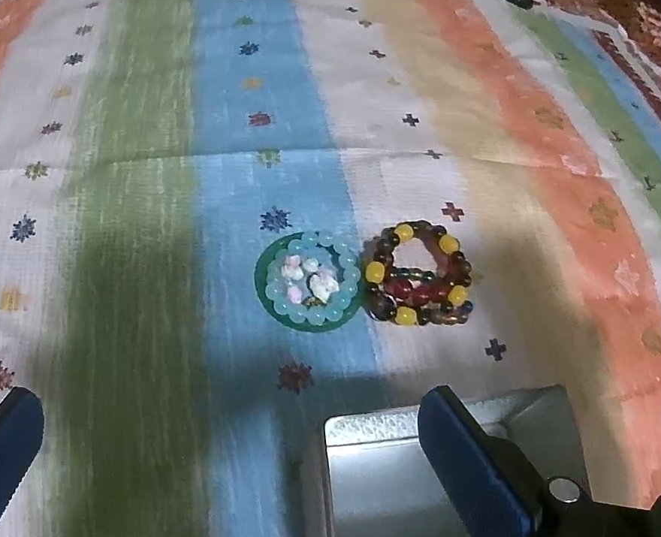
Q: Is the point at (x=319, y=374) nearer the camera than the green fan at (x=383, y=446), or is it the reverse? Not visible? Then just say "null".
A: null
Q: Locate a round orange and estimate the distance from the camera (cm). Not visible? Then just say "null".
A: null
